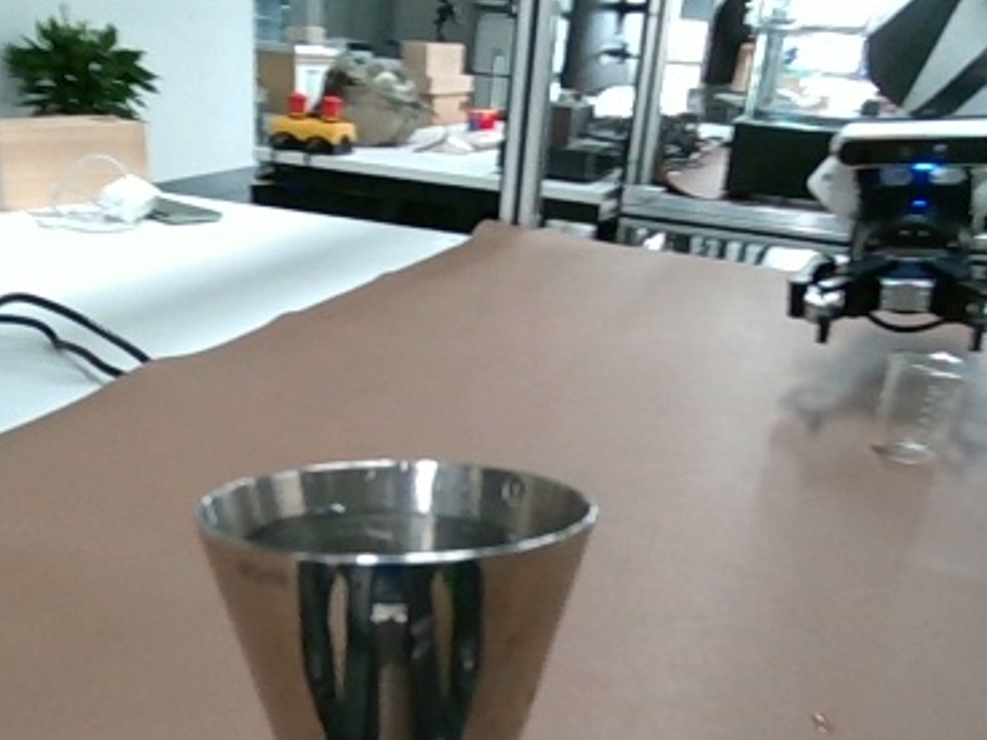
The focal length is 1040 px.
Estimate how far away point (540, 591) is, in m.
0.11
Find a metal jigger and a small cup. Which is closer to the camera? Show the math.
Metal jigger: at (395, 591), depth ≈ 10.2 cm
Small cup: at (921, 403), depth ≈ 75.9 cm
Depths: 10.2 < 75.9
Closer: metal jigger
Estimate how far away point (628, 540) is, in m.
0.51
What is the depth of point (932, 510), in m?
0.57
